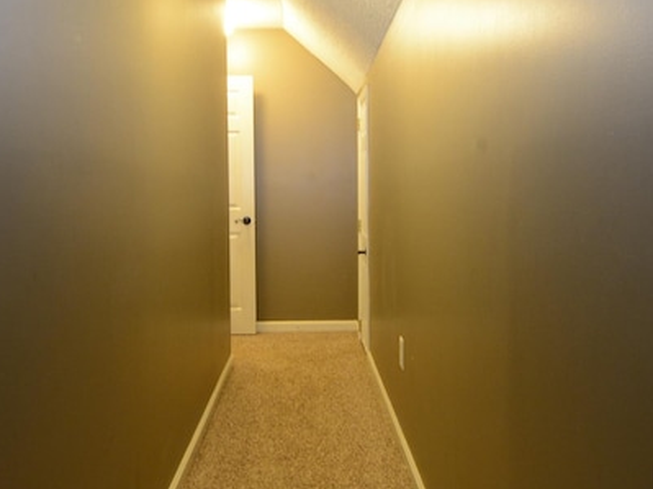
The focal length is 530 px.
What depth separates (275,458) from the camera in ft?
7.82

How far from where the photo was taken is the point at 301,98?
14.1 feet

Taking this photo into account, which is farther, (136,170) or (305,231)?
(305,231)

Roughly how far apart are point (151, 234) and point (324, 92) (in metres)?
2.95

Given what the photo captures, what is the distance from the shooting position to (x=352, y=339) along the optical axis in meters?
4.25

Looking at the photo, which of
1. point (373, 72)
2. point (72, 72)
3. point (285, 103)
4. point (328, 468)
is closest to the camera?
point (72, 72)

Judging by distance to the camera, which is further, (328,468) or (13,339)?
(328,468)

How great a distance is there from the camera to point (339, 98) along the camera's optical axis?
14.1 ft

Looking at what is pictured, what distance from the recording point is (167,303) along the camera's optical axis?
1882 mm

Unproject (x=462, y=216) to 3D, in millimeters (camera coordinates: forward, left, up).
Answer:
(1415, -354, 76)

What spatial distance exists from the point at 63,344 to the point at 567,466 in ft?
3.14

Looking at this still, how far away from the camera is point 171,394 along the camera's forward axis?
1.96 metres

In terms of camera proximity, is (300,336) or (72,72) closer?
(72,72)

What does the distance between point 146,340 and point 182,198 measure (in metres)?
0.67

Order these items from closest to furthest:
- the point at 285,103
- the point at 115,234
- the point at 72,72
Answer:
1. the point at 72,72
2. the point at 115,234
3. the point at 285,103

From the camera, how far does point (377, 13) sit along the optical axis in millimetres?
2410

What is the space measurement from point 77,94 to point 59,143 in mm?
148

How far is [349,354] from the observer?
12.7 feet

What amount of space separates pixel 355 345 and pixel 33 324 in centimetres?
325

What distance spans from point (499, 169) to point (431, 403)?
979 millimetres

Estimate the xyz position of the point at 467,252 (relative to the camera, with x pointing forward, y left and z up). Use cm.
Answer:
(138, -36, -2)

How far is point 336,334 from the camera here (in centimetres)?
439

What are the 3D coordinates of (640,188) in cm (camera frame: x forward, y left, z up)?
(69, -40, 7)
